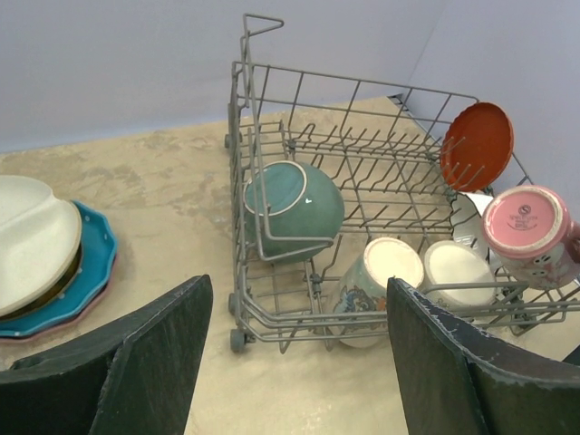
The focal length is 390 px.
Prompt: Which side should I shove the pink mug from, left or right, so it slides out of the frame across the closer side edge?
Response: left

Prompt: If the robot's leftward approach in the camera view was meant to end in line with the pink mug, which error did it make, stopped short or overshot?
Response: overshot

